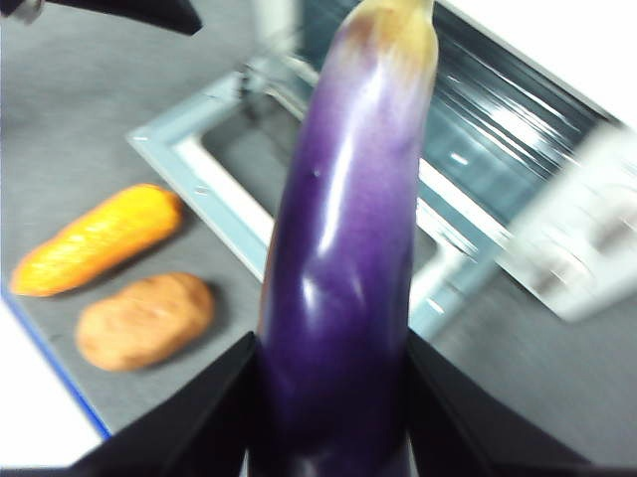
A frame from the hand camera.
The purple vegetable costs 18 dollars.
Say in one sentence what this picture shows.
A glossy purple eggplant is in front of the camera between dark gripper fingers, above a gray surface with other food-like items on it.

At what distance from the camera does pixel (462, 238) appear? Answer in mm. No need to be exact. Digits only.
390

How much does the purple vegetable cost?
18 dollars

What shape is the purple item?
Long and rounded

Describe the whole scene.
A large purple eggplant fills the middle of the view, between the dark gripper fingers at the bottom edge. On the gray surface to the left lie a yellow-orange elongated item and a brown potato-like item. Behind the eggplant are a light gray frame and a silvery box-like object with a white side.

